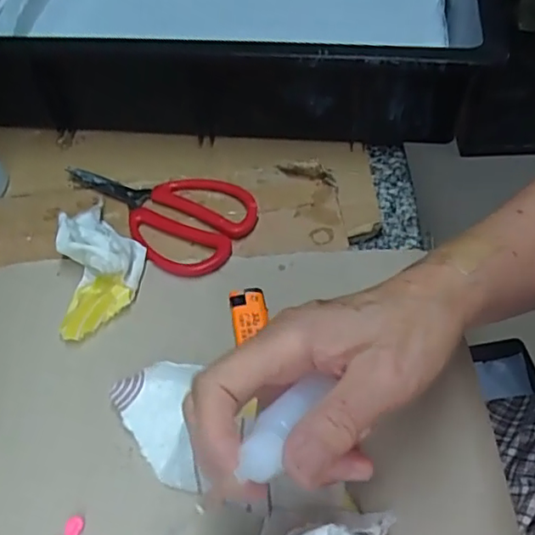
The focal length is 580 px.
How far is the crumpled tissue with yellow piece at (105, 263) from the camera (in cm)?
38.8
